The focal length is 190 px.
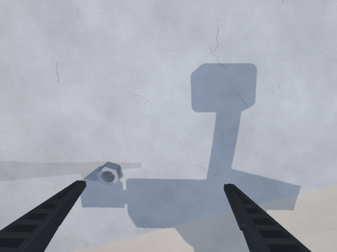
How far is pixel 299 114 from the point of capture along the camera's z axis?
140 mm

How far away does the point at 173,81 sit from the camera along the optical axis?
0.433 ft

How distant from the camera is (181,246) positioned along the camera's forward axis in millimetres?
185

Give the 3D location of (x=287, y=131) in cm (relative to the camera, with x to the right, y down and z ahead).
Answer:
(9.3, 0.4, 14.5)

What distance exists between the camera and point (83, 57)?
12.6cm

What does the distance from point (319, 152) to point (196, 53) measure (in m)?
0.128

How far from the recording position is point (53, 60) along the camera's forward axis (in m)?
0.127

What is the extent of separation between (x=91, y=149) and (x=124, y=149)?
0.086 feet

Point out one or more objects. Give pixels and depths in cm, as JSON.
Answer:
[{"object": "nut", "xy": [107, 178], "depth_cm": 15.4}]

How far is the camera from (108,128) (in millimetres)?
144

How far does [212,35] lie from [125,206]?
0.156 metres

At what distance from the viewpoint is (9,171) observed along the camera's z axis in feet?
0.510

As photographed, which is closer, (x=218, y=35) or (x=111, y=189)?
(x=218, y=35)

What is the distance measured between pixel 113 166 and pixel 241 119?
10.7cm

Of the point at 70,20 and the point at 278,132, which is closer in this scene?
the point at 70,20

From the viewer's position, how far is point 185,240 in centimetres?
18.2

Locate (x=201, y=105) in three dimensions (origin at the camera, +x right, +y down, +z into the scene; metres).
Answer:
(0.024, -0.015, 0.138)
